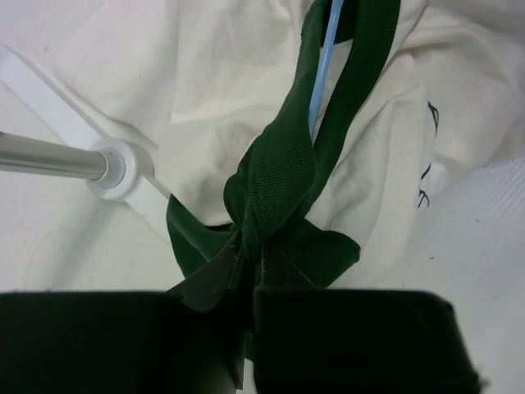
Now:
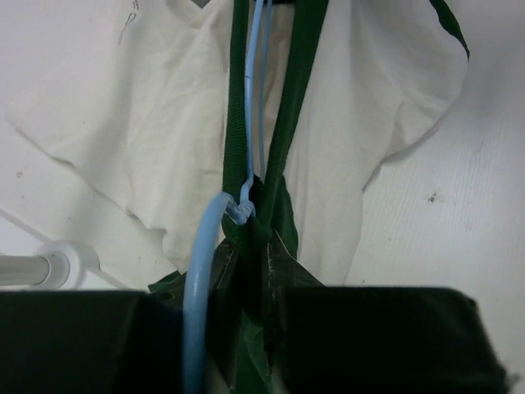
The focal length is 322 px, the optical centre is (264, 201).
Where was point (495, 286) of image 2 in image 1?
out of view
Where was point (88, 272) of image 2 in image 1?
[142, 178]
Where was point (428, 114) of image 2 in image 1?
out of view
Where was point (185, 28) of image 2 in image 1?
out of view
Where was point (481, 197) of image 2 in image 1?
out of view
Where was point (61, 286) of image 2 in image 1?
[116, 187]
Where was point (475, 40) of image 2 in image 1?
out of view
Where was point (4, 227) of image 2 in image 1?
[65, 112]
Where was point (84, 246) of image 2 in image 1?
[140, 150]
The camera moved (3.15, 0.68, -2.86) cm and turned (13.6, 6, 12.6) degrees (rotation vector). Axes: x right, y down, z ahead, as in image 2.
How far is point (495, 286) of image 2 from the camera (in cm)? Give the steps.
In image 1: out of view, so can't triangulate
Estimated depth ≈ 26.9 cm
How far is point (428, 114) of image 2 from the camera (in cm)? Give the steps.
In image 1: out of view, so can't triangulate
Estimated depth ≈ 27.2 cm
